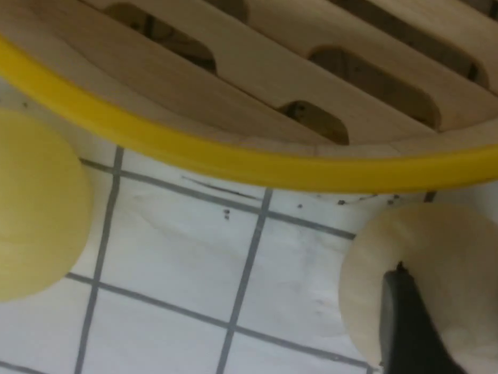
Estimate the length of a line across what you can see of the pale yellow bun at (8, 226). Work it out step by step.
Real span ≈ 5.0 cm
Opposite edges: (8, 108), (8, 300)
Span in pixels = 300 - 108 = 192 px
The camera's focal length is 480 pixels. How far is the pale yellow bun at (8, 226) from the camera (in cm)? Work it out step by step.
Depth = focal length * real span / span in pixels = 480 * 5.0 / 192 = 12.5 cm
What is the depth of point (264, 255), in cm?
15.4
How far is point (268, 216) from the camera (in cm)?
15.2
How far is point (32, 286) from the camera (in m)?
0.127
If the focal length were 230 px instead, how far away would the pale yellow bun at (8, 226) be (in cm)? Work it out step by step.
Depth = focal length * real span / span in pixels = 230 * 5.0 / 192 = 6.0 cm
